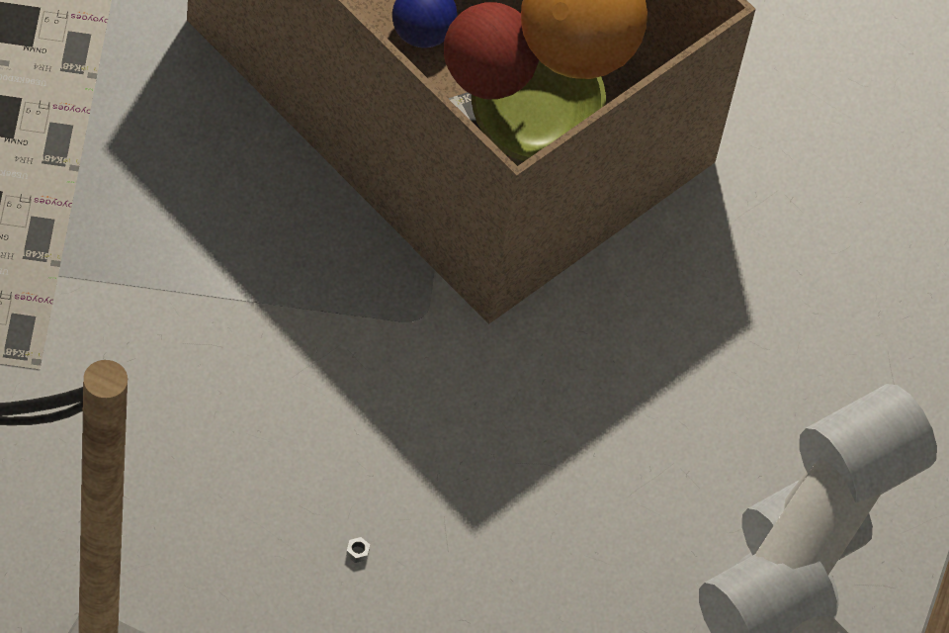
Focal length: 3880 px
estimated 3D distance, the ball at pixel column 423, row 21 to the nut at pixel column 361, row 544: 1.2 ft.
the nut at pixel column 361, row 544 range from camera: 7.7 ft.
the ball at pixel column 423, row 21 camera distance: 8.3 ft.
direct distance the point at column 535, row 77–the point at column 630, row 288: 0.5 ft.
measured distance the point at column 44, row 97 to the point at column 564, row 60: 1.2 ft.
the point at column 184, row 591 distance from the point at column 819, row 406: 1.4 ft.
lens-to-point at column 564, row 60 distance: 7.8 ft.
